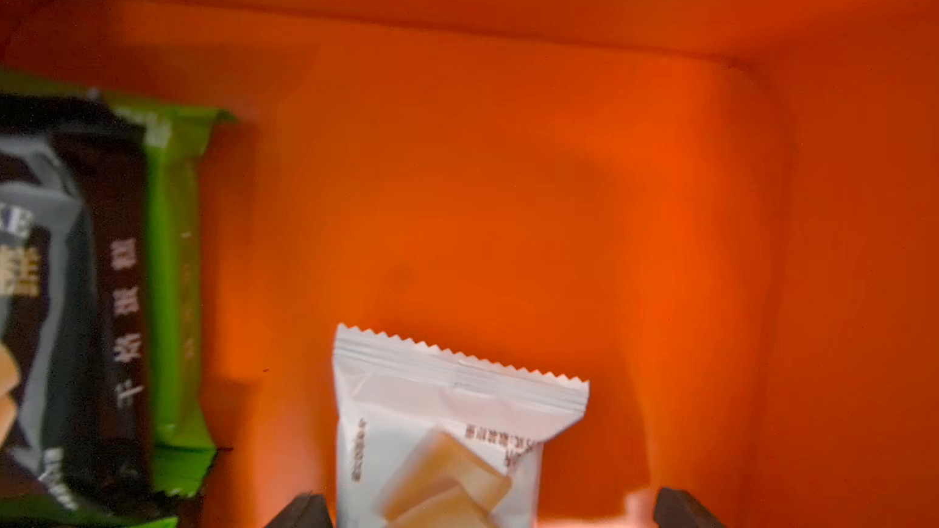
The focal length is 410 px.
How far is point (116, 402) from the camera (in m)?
0.073
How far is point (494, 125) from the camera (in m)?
0.097
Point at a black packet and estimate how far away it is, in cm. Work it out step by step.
Location: (16, 174)
Endpoints: (24, 97), (24, 521)
Size in the image = 521 − 97 = 424 px
Actual size ≈ 6.7 cm
Depth = focal length × actual size / size in the image = 410 × 6.7 / 424 = 6.5 cm
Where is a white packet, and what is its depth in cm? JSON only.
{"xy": [446, 420], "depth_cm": 8.4}
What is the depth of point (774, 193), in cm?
10.1
